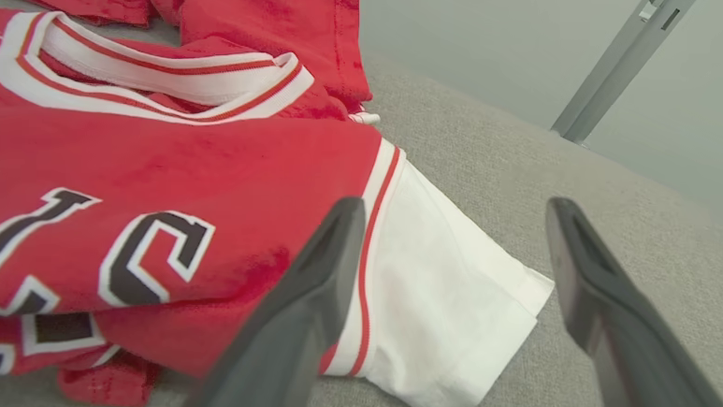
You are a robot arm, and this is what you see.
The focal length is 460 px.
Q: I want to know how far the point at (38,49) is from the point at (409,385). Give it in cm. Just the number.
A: 23.2
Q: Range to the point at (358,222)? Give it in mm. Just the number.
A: 100
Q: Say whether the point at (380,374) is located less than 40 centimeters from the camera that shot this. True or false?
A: True.
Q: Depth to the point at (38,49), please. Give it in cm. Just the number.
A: 23.7
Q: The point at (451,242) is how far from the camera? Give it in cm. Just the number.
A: 23.5
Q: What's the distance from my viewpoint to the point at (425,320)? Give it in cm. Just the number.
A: 20.0
